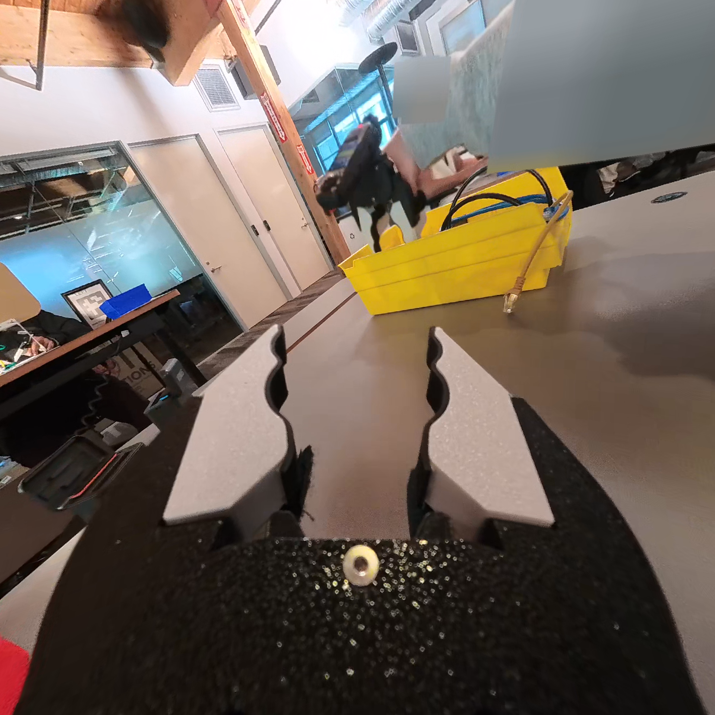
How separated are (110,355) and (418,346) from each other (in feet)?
5.164

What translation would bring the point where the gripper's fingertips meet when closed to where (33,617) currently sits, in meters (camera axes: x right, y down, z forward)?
(-0.273, 0.235, 0.101)

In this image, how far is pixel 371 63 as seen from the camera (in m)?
2.839

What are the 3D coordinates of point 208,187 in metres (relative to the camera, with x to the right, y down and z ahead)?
(-1.964, -2.234, 3.950)

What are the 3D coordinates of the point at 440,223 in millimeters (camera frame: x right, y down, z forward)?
(154, -249, 558)

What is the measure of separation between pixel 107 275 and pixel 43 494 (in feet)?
12.598

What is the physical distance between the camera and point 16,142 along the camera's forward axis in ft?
8.712

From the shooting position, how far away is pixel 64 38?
2.829m

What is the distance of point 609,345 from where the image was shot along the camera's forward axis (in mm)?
239

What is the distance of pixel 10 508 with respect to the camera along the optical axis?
0.378 m

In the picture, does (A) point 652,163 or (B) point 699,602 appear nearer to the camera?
(B) point 699,602

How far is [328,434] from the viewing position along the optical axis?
0.295 metres

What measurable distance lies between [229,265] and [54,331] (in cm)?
266.0

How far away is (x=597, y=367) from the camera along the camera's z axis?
22.5 cm

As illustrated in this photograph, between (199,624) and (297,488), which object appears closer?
(199,624)

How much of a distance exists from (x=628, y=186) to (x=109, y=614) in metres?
3.553

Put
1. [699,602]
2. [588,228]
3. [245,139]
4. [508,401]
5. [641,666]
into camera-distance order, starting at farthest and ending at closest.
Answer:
[245,139], [588,228], [699,602], [508,401], [641,666]

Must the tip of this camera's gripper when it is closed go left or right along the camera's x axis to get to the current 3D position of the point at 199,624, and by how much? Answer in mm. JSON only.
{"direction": "left", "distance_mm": 23}

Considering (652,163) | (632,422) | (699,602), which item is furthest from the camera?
(652,163)

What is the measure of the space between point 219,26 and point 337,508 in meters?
4.652

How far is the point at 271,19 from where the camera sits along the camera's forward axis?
12.474 feet

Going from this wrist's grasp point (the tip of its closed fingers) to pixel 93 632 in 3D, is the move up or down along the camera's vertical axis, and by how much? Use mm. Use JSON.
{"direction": "down", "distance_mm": 57}

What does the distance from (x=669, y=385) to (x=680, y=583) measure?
0.401ft

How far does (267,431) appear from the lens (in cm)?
7.9

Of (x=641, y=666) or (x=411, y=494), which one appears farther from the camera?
(x=411, y=494)

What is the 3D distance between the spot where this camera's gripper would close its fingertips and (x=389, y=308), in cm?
35.2

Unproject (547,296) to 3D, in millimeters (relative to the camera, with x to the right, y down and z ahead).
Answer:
(215, -69, 340)
